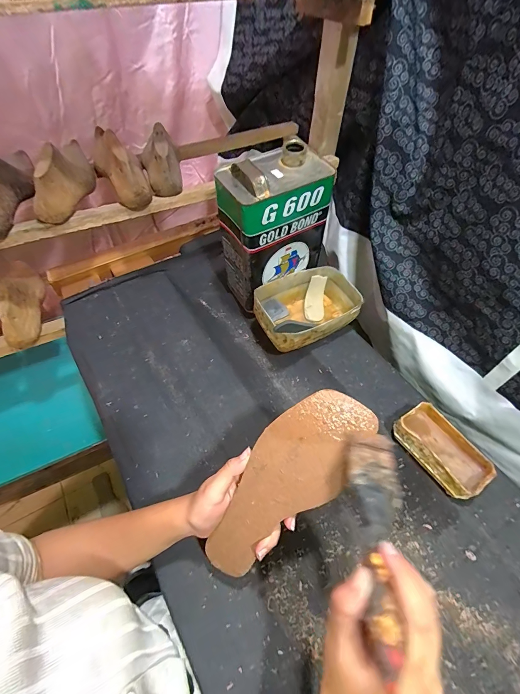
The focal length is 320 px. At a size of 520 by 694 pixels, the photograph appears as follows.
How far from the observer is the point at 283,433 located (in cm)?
30.1

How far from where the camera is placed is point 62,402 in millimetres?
781

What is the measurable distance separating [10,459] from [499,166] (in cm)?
106.4

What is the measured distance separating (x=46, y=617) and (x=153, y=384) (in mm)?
343

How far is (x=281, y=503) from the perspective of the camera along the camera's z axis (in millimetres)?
302

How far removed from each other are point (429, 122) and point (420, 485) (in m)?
0.59

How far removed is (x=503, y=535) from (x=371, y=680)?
33.4cm

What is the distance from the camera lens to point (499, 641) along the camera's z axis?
1.249 ft

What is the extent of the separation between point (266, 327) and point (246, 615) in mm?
390

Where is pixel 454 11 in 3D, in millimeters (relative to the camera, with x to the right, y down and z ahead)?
(274, -474, 451)

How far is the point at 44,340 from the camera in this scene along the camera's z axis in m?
0.62

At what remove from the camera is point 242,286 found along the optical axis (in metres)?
0.59

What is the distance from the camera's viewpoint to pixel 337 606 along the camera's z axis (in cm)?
20.9

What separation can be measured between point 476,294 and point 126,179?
604 mm

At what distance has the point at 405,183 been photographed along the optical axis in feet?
1.94

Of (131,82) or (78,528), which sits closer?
(78,528)

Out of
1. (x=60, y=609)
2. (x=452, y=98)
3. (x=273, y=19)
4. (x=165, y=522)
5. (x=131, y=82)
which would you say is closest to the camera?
(x=60, y=609)

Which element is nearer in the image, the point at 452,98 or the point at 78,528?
the point at 78,528

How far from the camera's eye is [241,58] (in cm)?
73.1

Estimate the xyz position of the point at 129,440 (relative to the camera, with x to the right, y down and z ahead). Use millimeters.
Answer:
(-195, 140, 479)

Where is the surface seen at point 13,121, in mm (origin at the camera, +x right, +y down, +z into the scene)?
(-531, -486, 690)

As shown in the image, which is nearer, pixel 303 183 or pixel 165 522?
pixel 165 522

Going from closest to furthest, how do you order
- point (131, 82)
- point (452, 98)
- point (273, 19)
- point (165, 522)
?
point (165, 522) < point (452, 98) < point (273, 19) < point (131, 82)
